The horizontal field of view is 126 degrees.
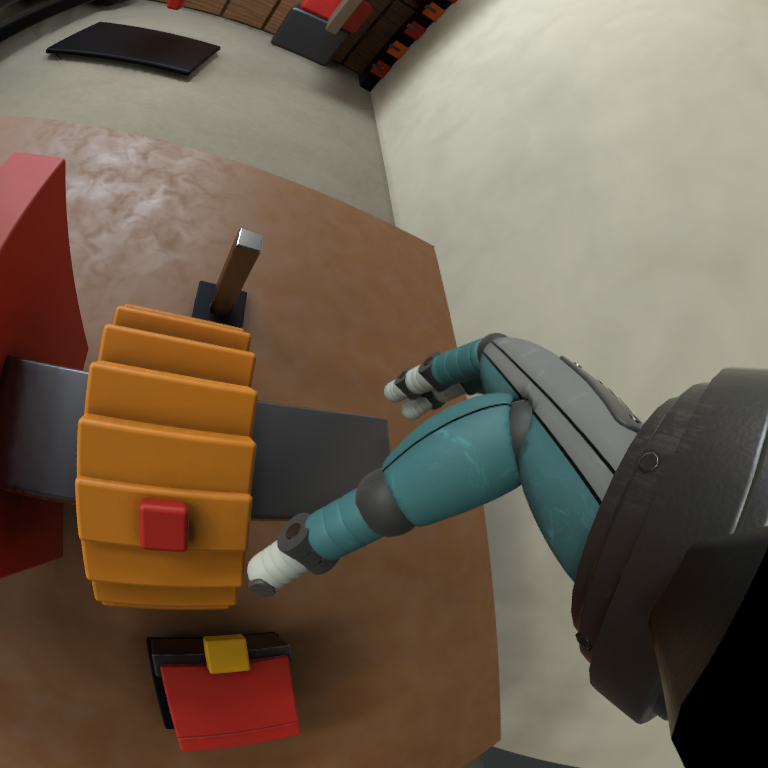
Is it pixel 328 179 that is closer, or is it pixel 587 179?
pixel 587 179

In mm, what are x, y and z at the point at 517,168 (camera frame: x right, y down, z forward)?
(633, -1022, 1356)

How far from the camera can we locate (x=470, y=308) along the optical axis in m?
1.510

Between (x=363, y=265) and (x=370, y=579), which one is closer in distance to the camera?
(x=370, y=579)

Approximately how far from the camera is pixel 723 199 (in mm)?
613

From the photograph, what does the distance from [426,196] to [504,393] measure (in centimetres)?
217.5

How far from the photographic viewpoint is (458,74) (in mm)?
1824

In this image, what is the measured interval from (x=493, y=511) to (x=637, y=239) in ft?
3.686

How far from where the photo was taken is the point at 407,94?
2.390 metres

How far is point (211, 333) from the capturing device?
0.422 feet

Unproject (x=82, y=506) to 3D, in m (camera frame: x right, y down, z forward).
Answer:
(-0.090, 0.037, 0.073)

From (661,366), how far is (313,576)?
105.7 cm

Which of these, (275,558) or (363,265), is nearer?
(275,558)

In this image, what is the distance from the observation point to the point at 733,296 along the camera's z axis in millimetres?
620

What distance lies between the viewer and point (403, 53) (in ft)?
8.724

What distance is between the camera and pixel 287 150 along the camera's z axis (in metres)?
1.809

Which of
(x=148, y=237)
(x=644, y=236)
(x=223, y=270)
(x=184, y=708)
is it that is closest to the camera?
(x=184, y=708)

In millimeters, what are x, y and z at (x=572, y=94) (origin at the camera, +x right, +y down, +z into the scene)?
(897, -1378, 1083)

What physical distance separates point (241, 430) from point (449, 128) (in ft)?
8.021

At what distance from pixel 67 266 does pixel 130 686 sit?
335mm

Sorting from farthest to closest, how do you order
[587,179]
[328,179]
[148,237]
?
[328,179] > [587,179] > [148,237]

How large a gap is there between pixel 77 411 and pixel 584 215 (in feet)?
4.800

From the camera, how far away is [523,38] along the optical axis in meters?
1.320
